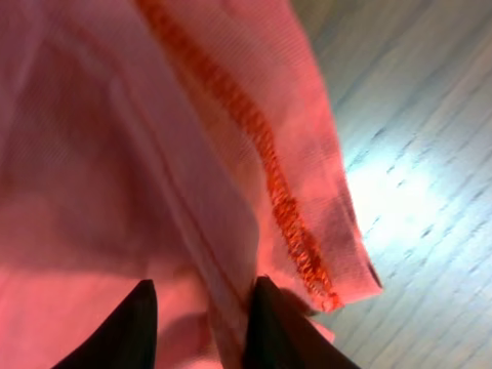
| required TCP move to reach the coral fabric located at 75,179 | 3.8 cm to the left, 3.1 cm up and 1.9 cm forward |
